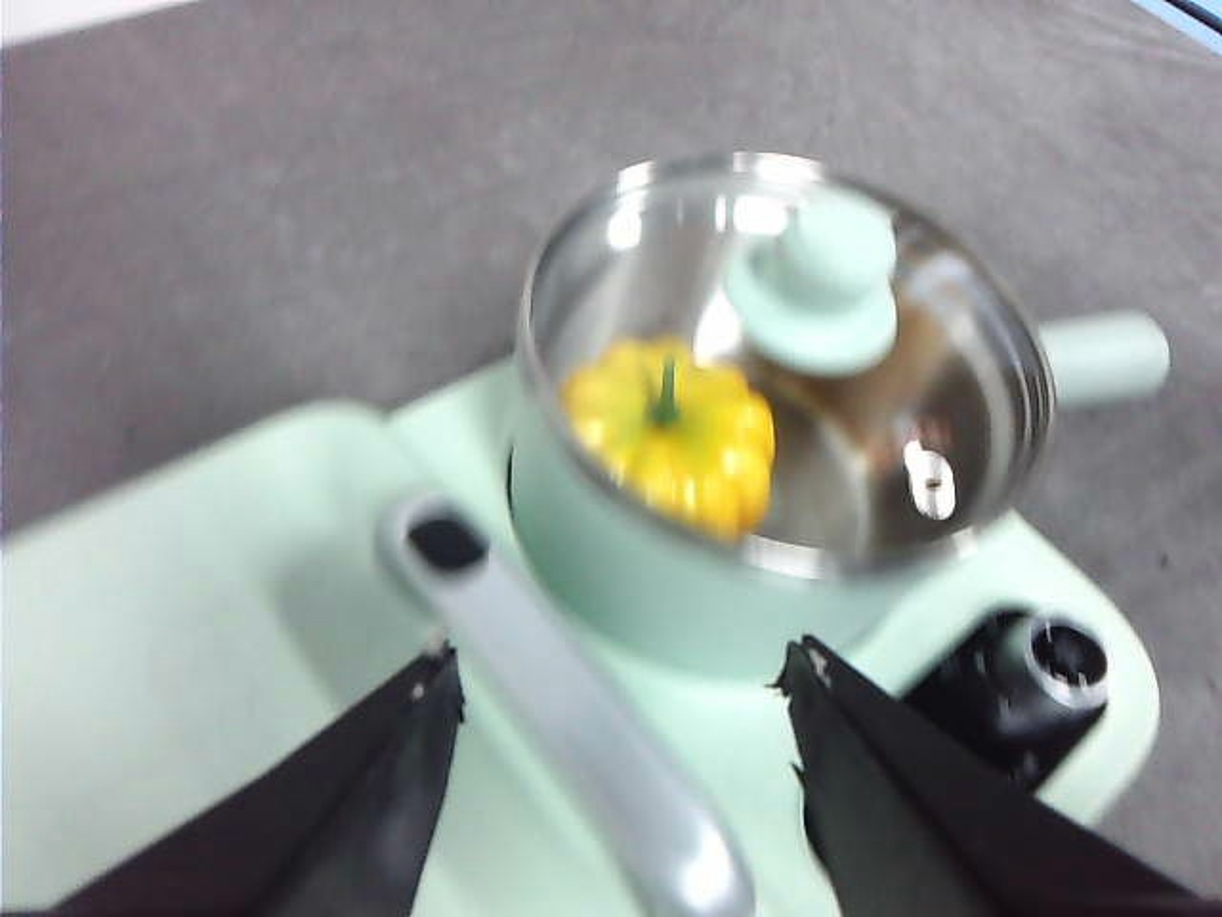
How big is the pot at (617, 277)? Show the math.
Physical size ≈ 14.4 cm
Edge pixels: (521, 307), (987, 528)
Size in pixels = √((987 - 521)² + (528 - 307)²) = 516 px
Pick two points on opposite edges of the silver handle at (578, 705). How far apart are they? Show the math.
Physical size ≈ 2.2 cm
Edge pixels: (534, 738), (608, 684)
Size in pixels = √((608 - 534)² + (738 - 684)²) = 92 px
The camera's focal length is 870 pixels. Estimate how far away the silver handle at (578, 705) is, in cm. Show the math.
Depth = focal length × physical size / size in pixels = 870 × 2.2 / 92 = 20.8 cm
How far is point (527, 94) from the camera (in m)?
0.538
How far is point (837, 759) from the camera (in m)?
0.099
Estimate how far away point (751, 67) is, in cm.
59.3
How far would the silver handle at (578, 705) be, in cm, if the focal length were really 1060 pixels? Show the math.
Depth = focal length × physical size / size in pixels = 1060 × 2.2 / 92 = 25.3 cm
